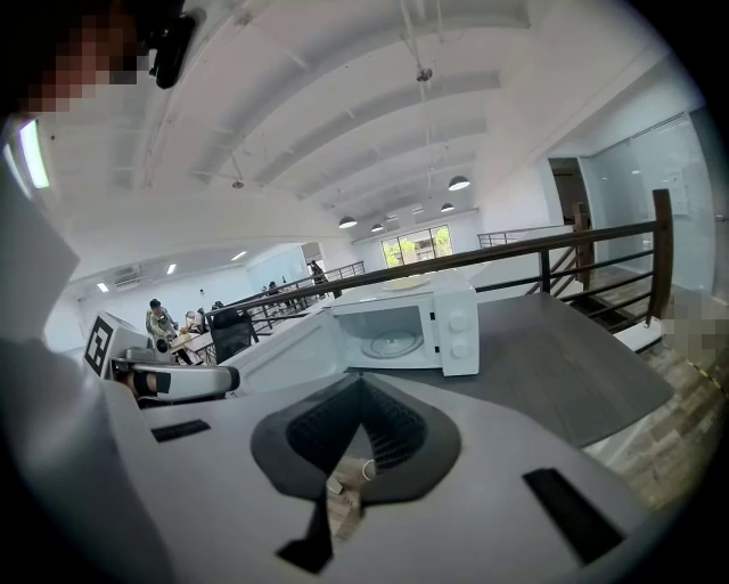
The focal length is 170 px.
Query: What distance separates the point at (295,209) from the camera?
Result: 4.8 m
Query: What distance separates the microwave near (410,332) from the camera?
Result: 0.7 m
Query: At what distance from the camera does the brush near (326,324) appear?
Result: no brush in this image
